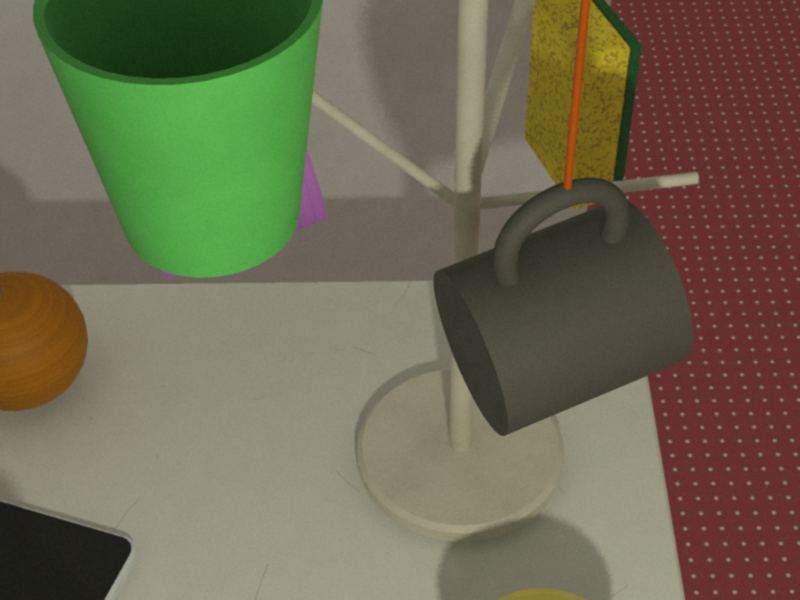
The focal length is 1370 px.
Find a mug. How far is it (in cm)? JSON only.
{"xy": [563, 307], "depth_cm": 53.5}
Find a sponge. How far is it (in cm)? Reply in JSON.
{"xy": [598, 91], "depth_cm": 73.4}
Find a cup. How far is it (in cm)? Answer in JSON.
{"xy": [191, 137], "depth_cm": 39.1}
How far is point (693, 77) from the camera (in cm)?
202.8
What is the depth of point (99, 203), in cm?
116.8
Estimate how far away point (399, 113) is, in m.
1.099
